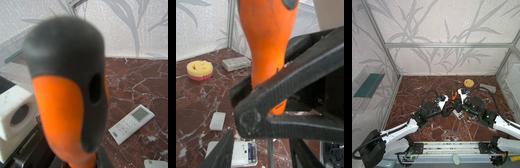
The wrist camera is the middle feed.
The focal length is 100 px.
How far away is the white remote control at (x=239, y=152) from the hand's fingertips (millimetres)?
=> 231 mm.
